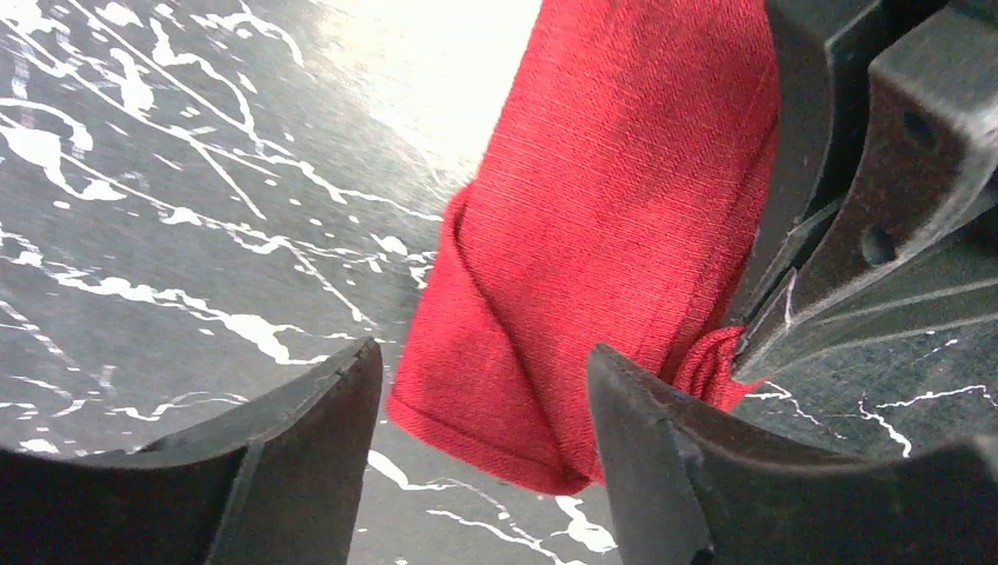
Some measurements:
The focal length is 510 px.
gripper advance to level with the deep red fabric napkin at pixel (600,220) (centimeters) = 4.8
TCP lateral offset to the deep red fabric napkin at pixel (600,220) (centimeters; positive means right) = 4.1
